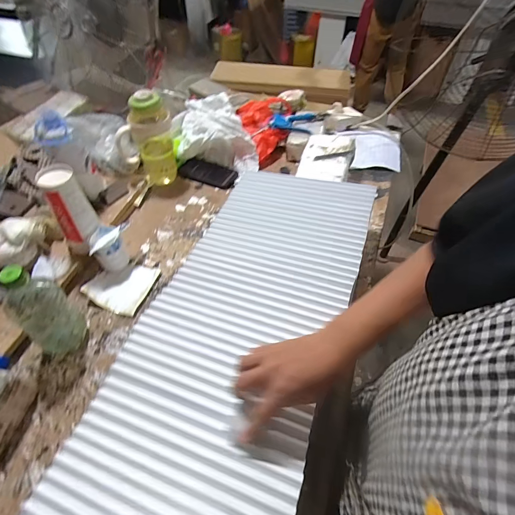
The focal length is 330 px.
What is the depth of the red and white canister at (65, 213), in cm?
65.3
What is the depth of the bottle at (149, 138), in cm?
85.5
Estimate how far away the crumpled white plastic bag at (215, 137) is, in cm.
93.7
